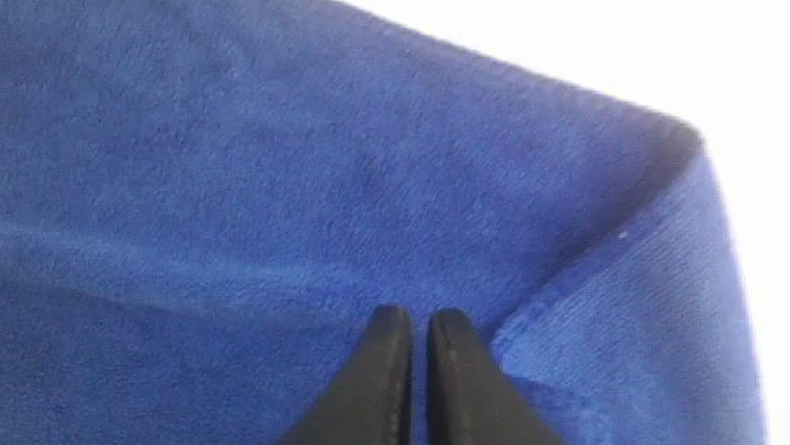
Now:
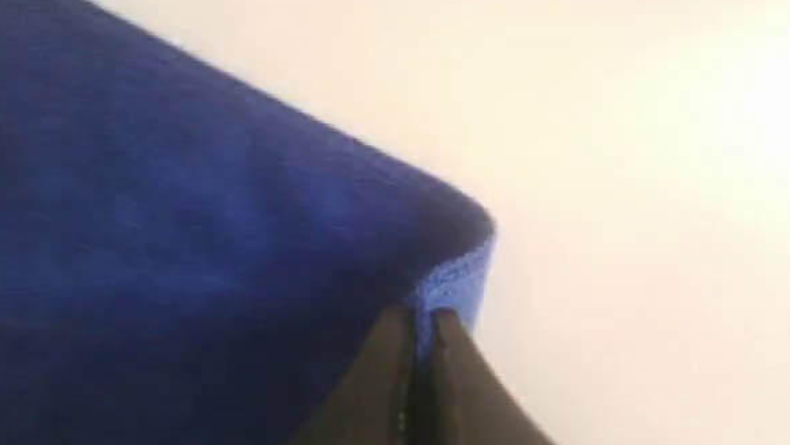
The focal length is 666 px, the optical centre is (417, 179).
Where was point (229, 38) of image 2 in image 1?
[549, 40]
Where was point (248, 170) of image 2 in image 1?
[581, 162]
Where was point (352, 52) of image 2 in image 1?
[675, 32]
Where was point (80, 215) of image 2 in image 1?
[436, 217]
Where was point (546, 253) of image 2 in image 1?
out of view
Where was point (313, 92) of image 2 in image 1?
[637, 79]
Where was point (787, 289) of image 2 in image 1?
out of view
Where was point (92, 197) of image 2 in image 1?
[444, 200]
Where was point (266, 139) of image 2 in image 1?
[595, 130]
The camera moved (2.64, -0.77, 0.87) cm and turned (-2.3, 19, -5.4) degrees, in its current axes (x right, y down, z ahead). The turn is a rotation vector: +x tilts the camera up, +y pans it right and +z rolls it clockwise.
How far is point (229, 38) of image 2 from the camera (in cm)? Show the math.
In image 1: (549, 40)
Lens distortion: small
Corrected for the turn = (549, 40) rotated by (2.3, -19, 5.4) degrees = (340, 16)
Parallax in x = 340 - 229 = 111 px
Pixels from centre = 340 - 417 = -77 px
Depth = (focal length × move right - pixels from centre × move ahead) / parallax = (666 × 2.64 - (-77) × 0.87) / 111 = (1758.24 - (-66.99)) / 111 = 1825.23 / 111 = 16.4 cm
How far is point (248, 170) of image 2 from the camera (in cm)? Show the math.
In image 1: (581, 162)
Lens distortion: small
Corrected for the turn = (581, 162) rotated by (2.3, -19, 5.4) degrees = (359, 141)
Parallax in x = 359 - 248 = 111 px
Pixels from centre = 359 - 417 = -58 px
Depth = (focal length × move right - pixels from centre × move ahead) / parallax = (666 × 2.64 - (-58) × 0.87) / 111 = (1758.24 - (-50.46)) / 111 = 1808.7 / 111 = 16.3 cm
